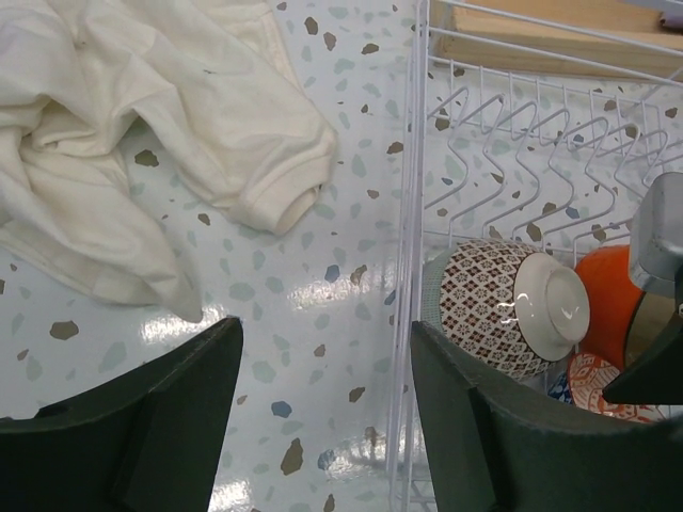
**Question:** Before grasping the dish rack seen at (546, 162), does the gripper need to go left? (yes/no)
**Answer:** No.

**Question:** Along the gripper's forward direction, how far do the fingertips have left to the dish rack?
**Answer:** Approx. 0.266m.

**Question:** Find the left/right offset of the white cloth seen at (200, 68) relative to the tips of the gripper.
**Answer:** 0.108m left.

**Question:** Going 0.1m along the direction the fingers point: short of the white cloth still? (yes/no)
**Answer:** Yes.

